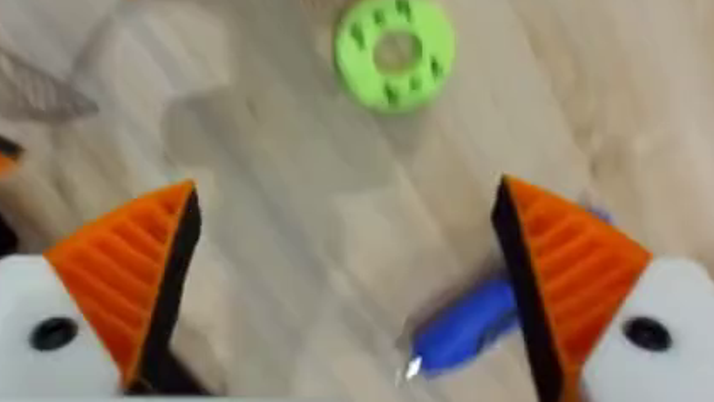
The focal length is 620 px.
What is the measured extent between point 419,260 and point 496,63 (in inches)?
6.91

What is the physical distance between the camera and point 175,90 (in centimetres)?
44.3

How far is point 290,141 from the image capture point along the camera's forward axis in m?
0.475

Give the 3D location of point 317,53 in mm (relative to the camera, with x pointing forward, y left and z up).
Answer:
(455, 29, 110)

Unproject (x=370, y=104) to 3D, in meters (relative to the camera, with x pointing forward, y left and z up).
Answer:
(0.478, -0.010, 0.075)

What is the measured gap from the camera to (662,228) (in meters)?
0.582

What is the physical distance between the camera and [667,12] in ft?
1.662

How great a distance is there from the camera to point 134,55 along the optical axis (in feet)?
1.405

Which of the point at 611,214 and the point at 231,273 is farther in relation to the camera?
the point at 611,214

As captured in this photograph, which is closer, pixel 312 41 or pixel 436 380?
pixel 312 41

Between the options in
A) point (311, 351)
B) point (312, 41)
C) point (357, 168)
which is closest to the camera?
point (312, 41)

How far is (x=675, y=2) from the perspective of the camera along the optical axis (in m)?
0.505

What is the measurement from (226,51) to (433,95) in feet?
0.534

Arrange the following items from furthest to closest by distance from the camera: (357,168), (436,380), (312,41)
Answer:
(436,380)
(357,168)
(312,41)

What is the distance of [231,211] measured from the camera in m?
0.484

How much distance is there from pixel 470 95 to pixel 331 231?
15.6cm

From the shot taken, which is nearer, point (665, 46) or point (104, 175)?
point (104, 175)

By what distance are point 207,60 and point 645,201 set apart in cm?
40.0

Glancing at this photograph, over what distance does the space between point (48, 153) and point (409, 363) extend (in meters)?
0.351

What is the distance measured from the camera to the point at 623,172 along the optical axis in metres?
0.550

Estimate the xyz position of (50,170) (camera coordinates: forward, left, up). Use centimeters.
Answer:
(44.4, 22.4, 2.2)

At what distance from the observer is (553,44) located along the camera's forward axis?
494 mm

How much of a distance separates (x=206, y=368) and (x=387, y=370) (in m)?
0.161
